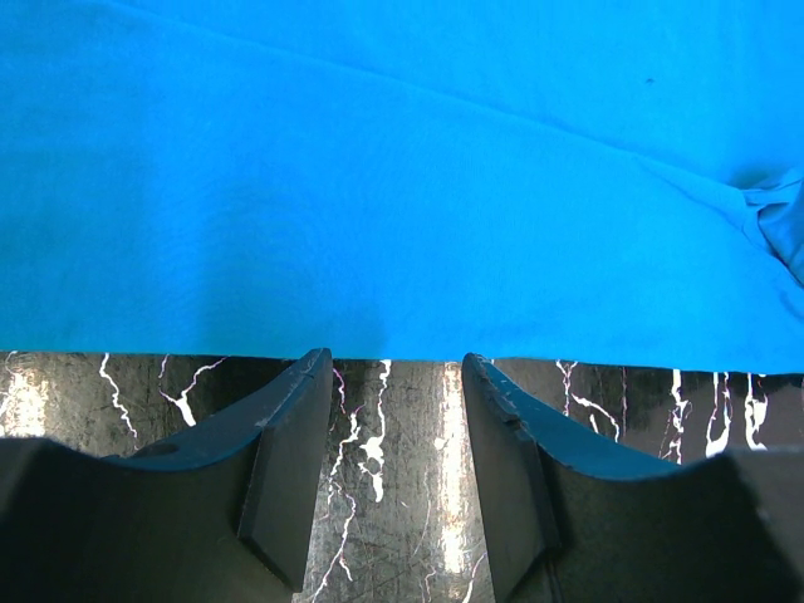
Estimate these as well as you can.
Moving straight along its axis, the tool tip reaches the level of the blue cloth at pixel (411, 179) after 10 cm.
